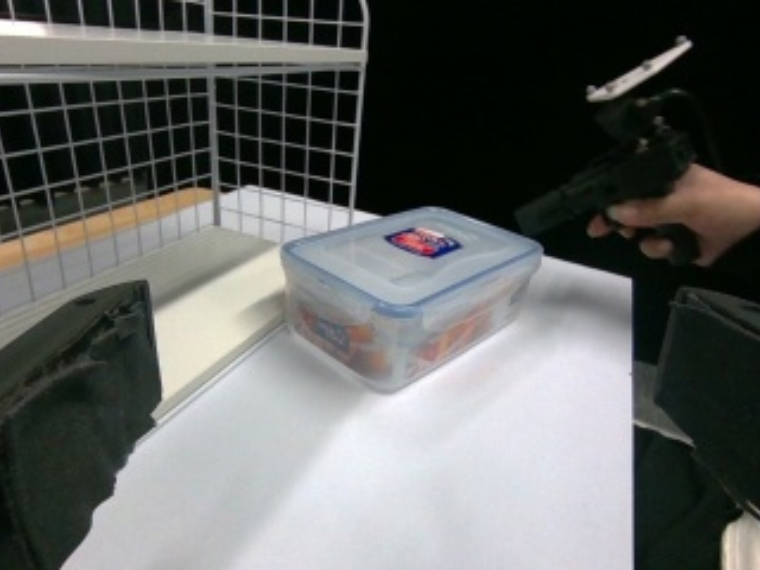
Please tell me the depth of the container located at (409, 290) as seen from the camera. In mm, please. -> roughly 326 millimetres
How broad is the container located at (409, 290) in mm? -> roughly 198 millimetres
